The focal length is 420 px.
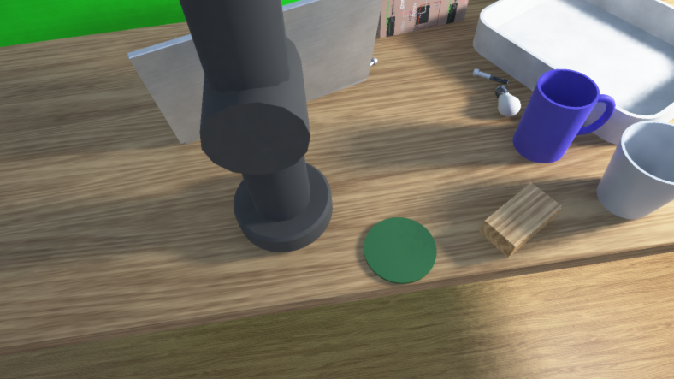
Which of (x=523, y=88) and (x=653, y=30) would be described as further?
(x=653, y=30)

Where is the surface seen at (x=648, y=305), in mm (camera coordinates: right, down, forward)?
(818, 305, 1133)

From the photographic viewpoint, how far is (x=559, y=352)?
107.8cm

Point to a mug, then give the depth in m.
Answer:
[555,121], 0.519 m

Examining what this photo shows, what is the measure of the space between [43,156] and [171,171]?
21.0cm

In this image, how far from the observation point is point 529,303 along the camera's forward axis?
115.0cm

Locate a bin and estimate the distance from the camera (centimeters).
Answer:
(601, 44), 70.8 centimeters

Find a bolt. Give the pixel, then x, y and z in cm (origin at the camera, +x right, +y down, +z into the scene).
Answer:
[488, 76], at (24.0, -17.9, 67.1)

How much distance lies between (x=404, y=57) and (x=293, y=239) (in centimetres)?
39.5

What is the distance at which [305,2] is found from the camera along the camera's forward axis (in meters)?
0.49

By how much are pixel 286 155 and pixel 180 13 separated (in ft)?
2.91

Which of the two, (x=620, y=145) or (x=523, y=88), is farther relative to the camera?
(x=523, y=88)

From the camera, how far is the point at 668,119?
59.8 centimetres

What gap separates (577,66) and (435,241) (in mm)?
404

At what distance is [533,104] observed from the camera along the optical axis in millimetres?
534

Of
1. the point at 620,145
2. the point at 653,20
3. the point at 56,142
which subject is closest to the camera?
the point at 620,145

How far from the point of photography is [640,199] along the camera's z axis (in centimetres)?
48.8

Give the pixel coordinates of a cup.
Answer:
(659, 159)

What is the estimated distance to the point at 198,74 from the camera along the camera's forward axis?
514 mm

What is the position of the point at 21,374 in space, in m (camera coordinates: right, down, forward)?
(-0.829, 0.485, 1.102)

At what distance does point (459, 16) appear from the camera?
29.88 inches
